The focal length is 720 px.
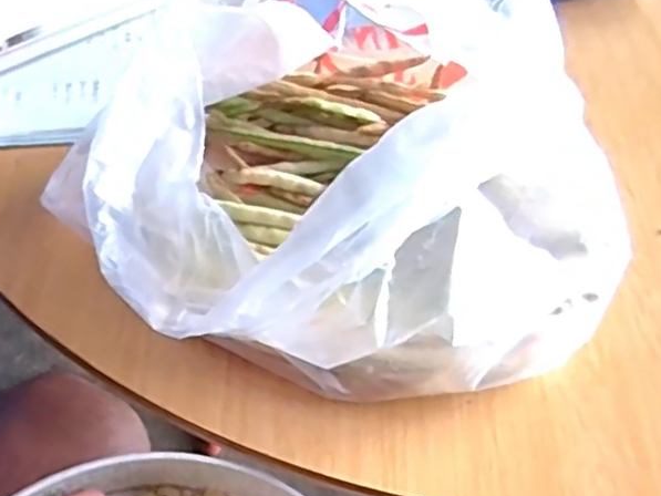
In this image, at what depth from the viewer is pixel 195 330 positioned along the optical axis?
0.289 m

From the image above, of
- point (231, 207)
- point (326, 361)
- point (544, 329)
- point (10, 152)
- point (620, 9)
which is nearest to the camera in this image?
point (326, 361)

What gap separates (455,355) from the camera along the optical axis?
1.038 feet

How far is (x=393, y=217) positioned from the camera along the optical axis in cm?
29.0

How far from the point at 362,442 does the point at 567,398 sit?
10.5 cm

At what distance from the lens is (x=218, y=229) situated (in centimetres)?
32.6

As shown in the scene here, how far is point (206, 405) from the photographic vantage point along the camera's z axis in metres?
0.342

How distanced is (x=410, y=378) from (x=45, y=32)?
34.3 cm

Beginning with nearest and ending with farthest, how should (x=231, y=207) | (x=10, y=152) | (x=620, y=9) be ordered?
(x=231, y=207)
(x=10, y=152)
(x=620, y=9)

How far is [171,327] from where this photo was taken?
29.9 centimetres

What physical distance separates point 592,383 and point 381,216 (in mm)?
159

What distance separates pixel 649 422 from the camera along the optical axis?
358 millimetres

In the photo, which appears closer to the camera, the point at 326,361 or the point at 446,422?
the point at 326,361

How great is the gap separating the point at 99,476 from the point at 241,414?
0.075 m

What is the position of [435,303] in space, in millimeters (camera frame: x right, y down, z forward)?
(44, 24, 307)

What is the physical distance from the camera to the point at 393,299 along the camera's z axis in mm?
308

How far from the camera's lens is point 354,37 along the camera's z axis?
0.478 m

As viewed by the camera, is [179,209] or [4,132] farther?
[4,132]

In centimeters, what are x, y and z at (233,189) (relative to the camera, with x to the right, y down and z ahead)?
(-5.6, -3.3, 41.4)

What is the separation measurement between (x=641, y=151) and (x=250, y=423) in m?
0.306

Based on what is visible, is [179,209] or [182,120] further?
[182,120]

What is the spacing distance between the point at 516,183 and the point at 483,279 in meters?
0.047

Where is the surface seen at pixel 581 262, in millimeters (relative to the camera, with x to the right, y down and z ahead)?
(119, 8, 355)
